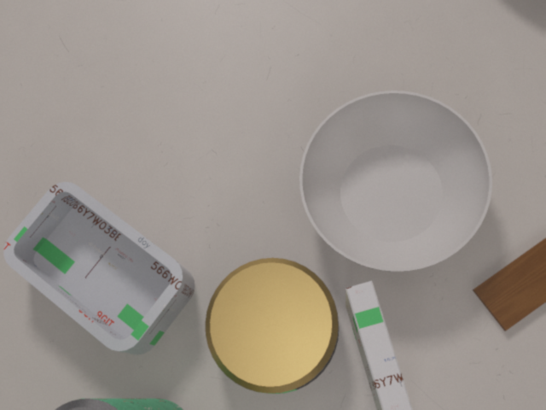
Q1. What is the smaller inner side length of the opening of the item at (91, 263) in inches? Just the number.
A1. 2.2

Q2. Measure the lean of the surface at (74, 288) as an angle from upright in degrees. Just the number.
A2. 90

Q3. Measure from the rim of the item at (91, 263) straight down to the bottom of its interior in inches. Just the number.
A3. 1.2

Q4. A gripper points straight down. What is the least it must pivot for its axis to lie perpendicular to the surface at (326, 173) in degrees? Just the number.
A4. 43

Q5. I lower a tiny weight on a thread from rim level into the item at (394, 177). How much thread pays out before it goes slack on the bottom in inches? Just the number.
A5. 1.3

